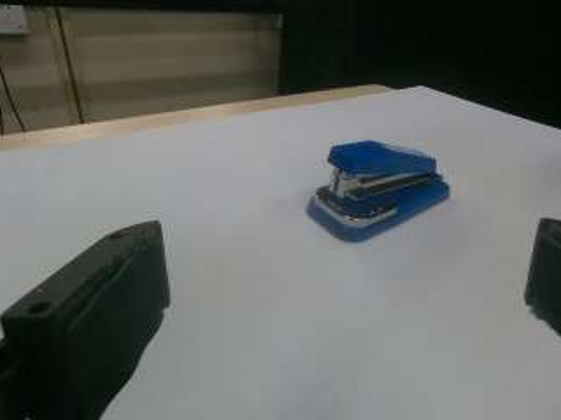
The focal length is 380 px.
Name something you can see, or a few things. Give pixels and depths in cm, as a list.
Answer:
- stapler [381, 188]: 29.0 cm

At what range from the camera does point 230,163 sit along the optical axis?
1.205 feet

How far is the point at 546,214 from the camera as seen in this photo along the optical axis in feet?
1.064

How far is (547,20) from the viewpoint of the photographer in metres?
0.691

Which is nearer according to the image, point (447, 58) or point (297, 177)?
point (297, 177)

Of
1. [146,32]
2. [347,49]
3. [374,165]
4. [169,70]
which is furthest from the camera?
[169,70]

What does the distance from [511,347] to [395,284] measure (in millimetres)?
72

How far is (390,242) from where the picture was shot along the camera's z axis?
27.5 cm

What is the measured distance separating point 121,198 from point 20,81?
4.028 feet

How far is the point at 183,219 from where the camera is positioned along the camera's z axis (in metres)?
0.285

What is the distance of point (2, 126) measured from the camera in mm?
1261

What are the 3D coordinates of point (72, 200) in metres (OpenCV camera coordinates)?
(-0.155, -0.007, 0.297)

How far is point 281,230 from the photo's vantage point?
0.280 m

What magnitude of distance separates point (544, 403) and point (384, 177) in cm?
17.5

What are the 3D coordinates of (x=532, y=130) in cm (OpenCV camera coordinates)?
(36.7, -11.6, 52.6)

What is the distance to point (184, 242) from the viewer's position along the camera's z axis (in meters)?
0.262

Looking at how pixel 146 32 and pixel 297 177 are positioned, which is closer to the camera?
pixel 297 177

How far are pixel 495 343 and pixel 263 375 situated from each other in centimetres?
12.8
